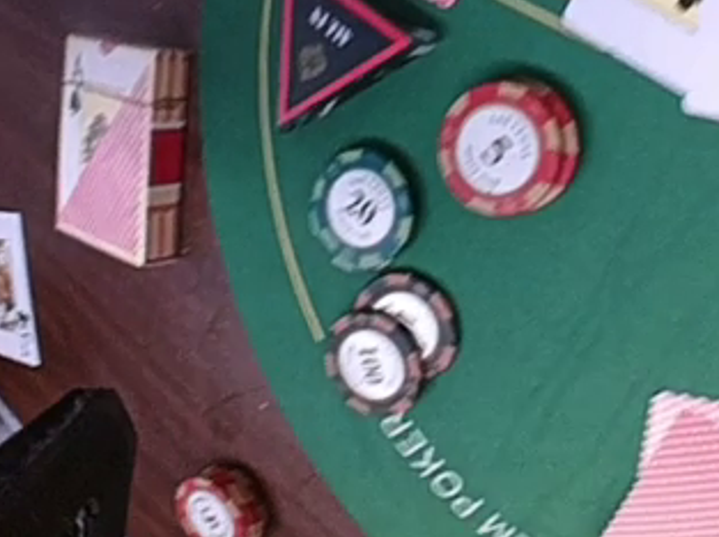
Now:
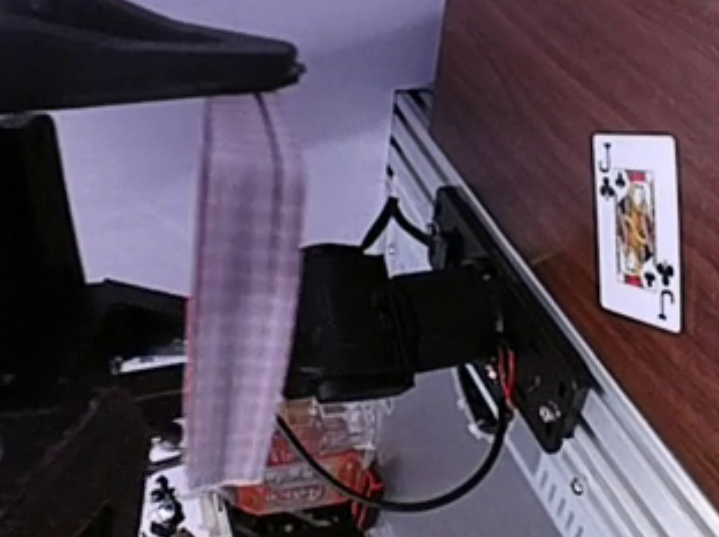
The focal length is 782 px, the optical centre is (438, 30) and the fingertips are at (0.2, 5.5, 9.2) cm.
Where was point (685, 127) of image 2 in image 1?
[25, 207]
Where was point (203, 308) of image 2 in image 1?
out of view
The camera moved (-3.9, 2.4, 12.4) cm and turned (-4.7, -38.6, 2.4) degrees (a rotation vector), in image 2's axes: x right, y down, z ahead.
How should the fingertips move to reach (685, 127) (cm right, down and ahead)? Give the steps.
Match in image 1: (25, 207)
Lens distortion: too large to triangulate
Depth ≈ 31.3 cm
Right of the camera ≈ 10.3 cm
Down from the camera ≈ 4.0 cm
Offset = (right, down, depth) − fingertips = (10.3, 4.0, 31.3) − (0.2, 5.5, 9.2) = (10.1, -1.5, 22.1) cm
Is that point where the fingertips would close? no
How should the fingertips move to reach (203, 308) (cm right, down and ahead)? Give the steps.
Match in image 1: out of view, so can't triangulate
Depth ≈ 10.8 cm
Right of the camera ≈ -3.5 cm
Down from the camera ≈ 4.1 cm
Offset = (right, down, depth) − fingertips = (-3.5, 4.1, 10.8) − (0.2, 5.5, 9.2) = (-3.7, -1.4, 1.6) cm
Is that point where the fingertips would close? no
